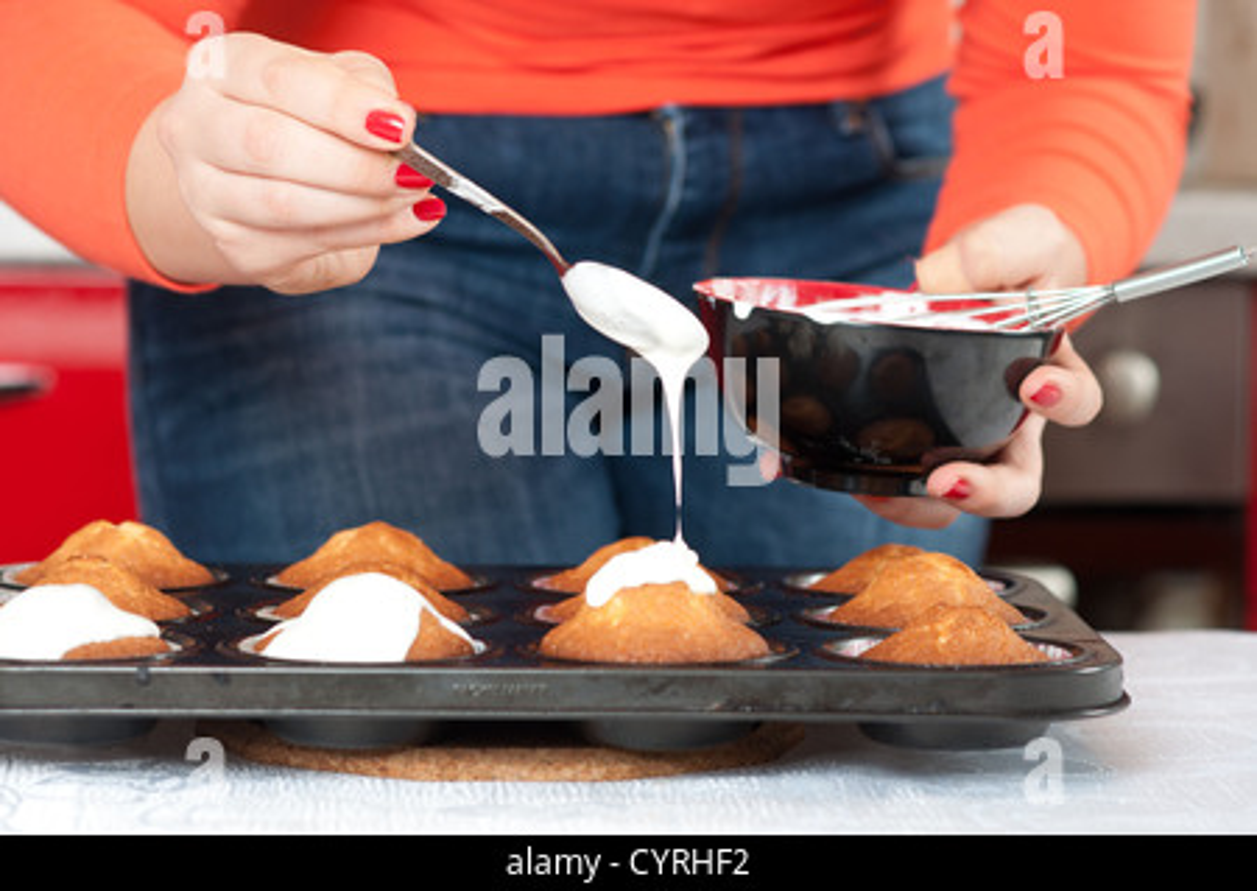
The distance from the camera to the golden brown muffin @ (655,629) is 91 cm.
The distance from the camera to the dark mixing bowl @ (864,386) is 97 cm.
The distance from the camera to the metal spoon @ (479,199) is 94 cm.
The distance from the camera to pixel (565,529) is 121 cm.
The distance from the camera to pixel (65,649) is 90 cm.
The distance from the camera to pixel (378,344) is 119 cm.
